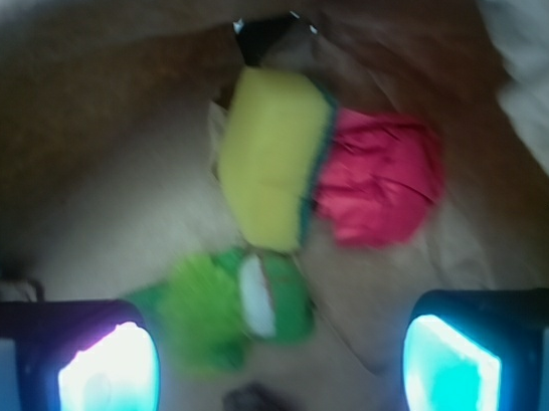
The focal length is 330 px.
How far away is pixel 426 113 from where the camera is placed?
129 millimetres

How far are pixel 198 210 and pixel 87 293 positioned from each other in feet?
0.20

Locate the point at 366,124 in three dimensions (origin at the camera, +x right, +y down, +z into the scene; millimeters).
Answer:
(33, -29, 119)

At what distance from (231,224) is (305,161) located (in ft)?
0.18

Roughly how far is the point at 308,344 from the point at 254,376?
2.8 cm

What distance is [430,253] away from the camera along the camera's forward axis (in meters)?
0.16

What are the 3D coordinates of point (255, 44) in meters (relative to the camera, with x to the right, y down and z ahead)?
(-0.009, -0.078, 0.158)

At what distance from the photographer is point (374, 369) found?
0.15 meters

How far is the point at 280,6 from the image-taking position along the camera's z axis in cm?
10.6

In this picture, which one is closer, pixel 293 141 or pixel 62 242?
pixel 293 141

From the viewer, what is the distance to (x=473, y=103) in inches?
4.28

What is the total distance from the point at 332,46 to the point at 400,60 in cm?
3.9

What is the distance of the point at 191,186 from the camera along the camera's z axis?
0.516 ft

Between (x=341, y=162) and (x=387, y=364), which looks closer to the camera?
(x=341, y=162)

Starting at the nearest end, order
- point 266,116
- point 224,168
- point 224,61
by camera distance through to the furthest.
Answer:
point 266,116
point 224,168
point 224,61

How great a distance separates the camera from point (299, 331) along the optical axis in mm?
131

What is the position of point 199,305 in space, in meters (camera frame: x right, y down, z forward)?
(-0.028, 0.037, 0.121)

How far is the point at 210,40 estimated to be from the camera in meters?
0.15

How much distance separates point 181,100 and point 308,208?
0.271 feet

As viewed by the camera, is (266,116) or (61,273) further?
(61,273)

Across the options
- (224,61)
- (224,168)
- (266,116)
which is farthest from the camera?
(224,61)

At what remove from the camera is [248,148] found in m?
0.12
